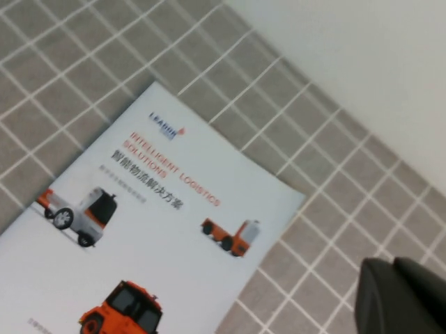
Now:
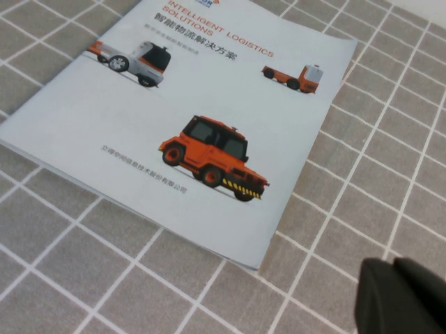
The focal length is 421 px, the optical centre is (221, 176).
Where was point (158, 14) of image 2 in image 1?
[117, 152]
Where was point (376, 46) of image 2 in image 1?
[328, 192]
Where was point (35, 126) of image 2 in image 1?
out of view
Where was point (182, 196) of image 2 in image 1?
out of view
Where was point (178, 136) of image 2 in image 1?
[100, 305]
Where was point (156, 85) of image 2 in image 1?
[93, 244]
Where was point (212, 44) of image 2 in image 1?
[162, 190]
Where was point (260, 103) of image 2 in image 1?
[188, 265]
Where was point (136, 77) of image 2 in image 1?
[77, 235]
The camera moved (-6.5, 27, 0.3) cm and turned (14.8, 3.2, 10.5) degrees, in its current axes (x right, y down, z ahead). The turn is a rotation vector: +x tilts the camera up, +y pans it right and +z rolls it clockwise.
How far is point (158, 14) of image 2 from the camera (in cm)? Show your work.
Same point in image 1: (117, 152)
Lens distortion: small
Corrected for the turn = (117, 152) rotated by (-14.8, -3.2, -10.5) degrees = (96, 285)
Shift in y = 285 - 14 = 271 px
Pixels from centre = 285 - 176 = 109 px
Depth = (focal length * move down - pixels from centre * move ahead) / shift = (421 * 27 - 109 * 0.3) / 271 = (11367 - 32.7) / 271 = 11334.3 / 271 = 41.8 cm
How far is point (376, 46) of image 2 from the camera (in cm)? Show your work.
Same point in image 1: (328, 192)
Lens distortion: small
Corrected for the turn = (328, 192) rotated by (-14.8, -3.2, -10.5) degrees = (318, 284)
Shift in y = 284 - 46 = 238 px
Pixels from centre = 284 - 176 = 108 px
Depth = (focal length * move down - pixels from centre * move ahead) / shift = (421 * 27 - 108 * 0.3) / 238 = (11367 - 32.4) / 238 = 11334.6 / 238 = 47.6 cm
